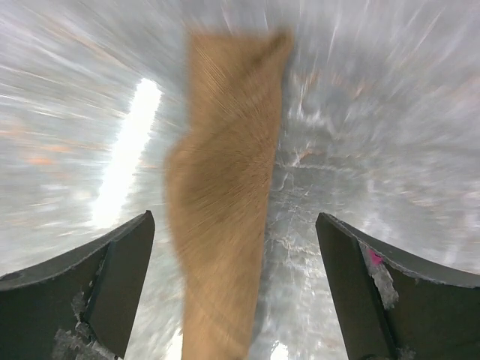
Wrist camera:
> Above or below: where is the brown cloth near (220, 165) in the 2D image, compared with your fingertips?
Above.
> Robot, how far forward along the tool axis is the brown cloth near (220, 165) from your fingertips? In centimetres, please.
4
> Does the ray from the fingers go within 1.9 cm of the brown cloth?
Yes.
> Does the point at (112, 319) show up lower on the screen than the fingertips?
Yes.
